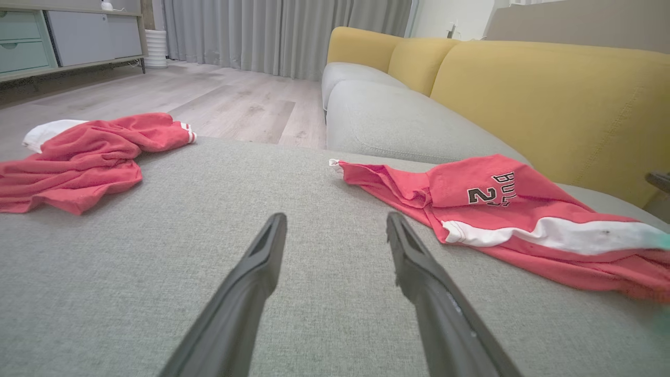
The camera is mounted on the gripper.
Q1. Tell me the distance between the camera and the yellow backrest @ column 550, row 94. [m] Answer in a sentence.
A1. From where the picture was taken, the yellow backrest @ column 550, row 94 is about 0.75 m away.

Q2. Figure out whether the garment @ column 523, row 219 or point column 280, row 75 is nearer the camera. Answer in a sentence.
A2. Between point column 280, row 75 and the garment @ column 523, row 219, the lens is nearest to the garment @ column 523, row 219.

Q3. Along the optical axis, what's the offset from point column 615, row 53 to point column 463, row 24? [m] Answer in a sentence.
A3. From the viewpoint, point column 463, row 24 is farther than point column 615, row 53 by approximately 1.26 m.

